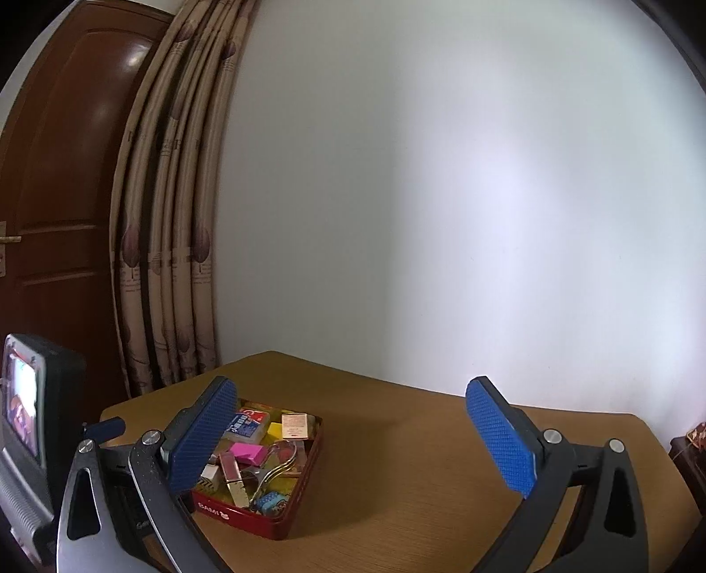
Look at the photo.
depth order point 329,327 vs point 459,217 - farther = point 329,327
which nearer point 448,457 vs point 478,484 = point 478,484
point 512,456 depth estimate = 6.0cm
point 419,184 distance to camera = 62.6cm
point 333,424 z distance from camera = 46.5cm
